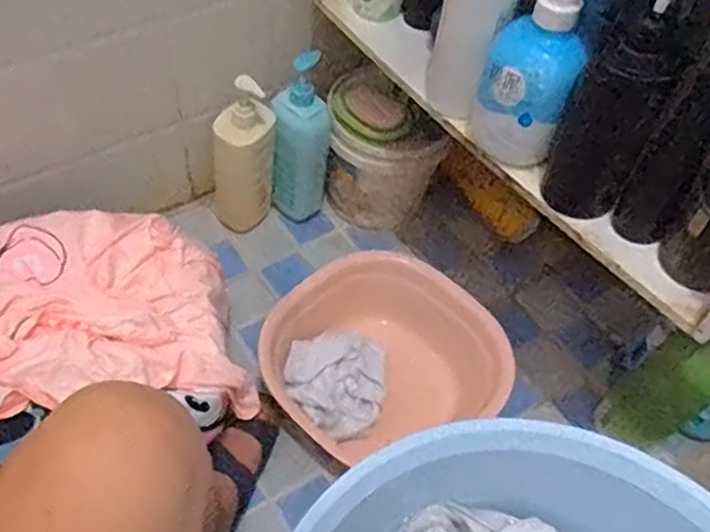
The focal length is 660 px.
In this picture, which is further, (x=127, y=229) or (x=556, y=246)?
(x=556, y=246)

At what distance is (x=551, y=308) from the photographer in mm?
989

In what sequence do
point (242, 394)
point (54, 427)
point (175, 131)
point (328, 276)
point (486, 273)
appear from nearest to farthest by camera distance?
point (54, 427) < point (242, 394) < point (328, 276) < point (175, 131) < point (486, 273)

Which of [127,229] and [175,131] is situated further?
[175,131]

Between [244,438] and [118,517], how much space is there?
1.506ft

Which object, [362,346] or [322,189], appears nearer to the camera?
[362,346]

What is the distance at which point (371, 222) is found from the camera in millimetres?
1065

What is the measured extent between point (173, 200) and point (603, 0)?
0.682 m

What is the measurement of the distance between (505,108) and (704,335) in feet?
0.825

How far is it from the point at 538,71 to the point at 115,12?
492 mm

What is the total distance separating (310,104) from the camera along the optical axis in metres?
0.897

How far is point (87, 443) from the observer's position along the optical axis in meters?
0.324

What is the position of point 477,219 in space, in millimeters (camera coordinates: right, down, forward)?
(185, -70, 1027)

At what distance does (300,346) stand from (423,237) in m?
0.316

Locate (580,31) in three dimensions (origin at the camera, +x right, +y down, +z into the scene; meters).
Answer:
(0.184, -0.192, 0.576)

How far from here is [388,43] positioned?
813 millimetres

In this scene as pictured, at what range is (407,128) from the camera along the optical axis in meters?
0.894

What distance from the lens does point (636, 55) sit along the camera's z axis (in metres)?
0.548

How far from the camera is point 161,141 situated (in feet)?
3.022

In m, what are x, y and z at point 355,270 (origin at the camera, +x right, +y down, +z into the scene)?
(0.000, 0.006, 0.844)

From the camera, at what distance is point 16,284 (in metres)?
0.702

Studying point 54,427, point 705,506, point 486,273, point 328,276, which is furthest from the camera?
point 486,273

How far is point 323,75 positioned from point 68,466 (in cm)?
75.0
